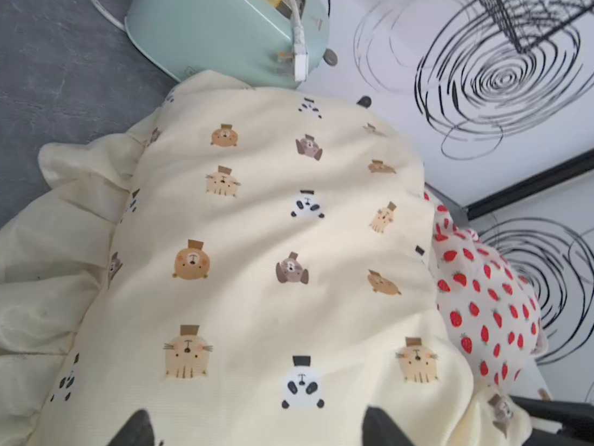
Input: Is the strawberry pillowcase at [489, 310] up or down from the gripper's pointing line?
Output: down
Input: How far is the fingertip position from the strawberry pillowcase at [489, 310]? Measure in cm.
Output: 44.4 cm
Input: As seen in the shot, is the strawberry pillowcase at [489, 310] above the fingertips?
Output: yes
